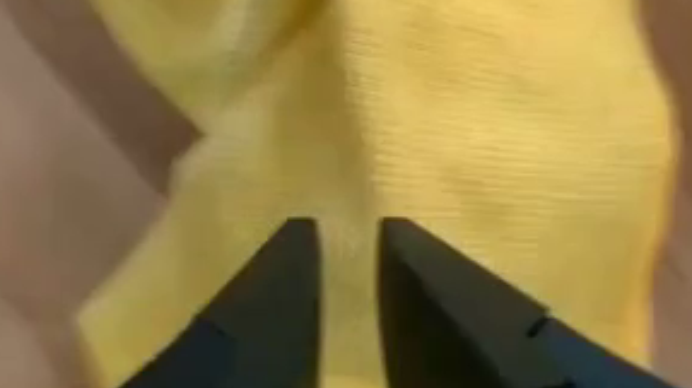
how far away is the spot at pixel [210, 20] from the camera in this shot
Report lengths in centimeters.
about 16.1cm
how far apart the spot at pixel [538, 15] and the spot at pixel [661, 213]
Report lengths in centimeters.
about 4.8cm
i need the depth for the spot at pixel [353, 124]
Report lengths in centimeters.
about 15.4cm
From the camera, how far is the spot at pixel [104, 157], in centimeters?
about 19.4cm
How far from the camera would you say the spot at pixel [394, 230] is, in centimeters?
about 10.2cm
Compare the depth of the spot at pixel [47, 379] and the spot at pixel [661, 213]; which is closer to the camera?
the spot at pixel [661, 213]
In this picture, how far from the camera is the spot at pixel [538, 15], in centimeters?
about 16.1cm
